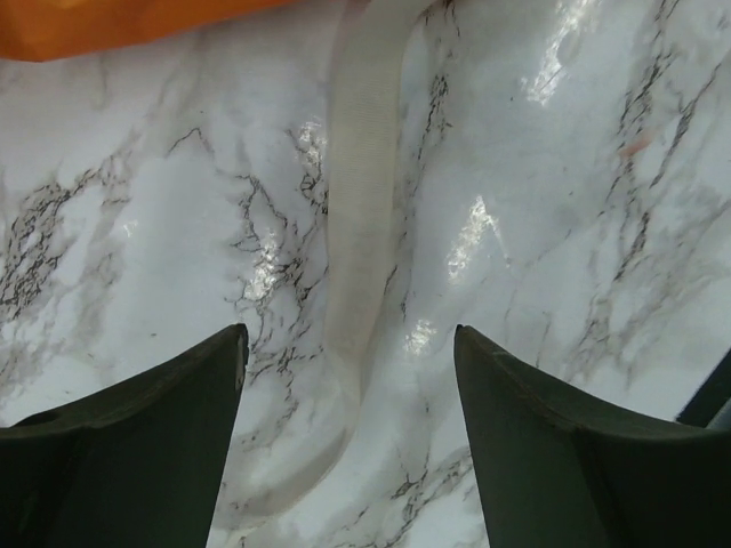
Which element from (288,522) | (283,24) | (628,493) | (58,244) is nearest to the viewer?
(628,493)

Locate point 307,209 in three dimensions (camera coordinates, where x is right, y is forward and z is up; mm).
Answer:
(-25, 182, 28)

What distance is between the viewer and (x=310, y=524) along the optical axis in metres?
0.233

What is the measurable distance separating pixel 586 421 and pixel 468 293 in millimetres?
122

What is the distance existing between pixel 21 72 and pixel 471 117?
17.0 cm

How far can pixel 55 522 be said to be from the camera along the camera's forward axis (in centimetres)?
6.3

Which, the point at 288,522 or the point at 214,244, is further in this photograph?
the point at 288,522

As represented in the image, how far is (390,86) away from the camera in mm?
168

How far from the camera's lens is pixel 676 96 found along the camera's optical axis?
0.169m

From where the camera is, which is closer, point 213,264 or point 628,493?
point 628,493

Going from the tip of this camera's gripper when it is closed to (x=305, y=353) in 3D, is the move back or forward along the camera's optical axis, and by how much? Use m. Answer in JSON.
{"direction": "forward", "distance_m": 0.053}

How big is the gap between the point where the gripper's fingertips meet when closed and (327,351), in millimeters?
56

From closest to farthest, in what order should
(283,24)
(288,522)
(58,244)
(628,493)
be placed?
(628,493) → (283,24) → (58,244) → (288,522)

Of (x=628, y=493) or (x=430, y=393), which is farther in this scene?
(x=430, y=393)

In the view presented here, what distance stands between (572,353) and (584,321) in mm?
16

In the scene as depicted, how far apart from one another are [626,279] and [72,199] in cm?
23.4

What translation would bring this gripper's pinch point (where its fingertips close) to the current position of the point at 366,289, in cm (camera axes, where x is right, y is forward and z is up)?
(0.5, 4.4, 1.4)

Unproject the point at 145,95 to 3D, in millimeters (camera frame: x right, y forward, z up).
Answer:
(-85, 169, 70)

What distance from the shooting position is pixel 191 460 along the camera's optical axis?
10.3cm

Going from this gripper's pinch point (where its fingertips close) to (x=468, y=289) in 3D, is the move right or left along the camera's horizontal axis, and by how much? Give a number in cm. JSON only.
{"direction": "right", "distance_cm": 5.0}

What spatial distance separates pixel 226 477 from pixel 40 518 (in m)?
0.179

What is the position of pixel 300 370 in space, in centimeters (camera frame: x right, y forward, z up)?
(-3.1, 20.5, -4.2)

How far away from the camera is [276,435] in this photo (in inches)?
8.49

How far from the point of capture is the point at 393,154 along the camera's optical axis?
0.175 m

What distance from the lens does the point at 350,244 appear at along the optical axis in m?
0.187

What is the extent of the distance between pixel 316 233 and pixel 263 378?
0.073 meters

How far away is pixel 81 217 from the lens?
183 millimetres
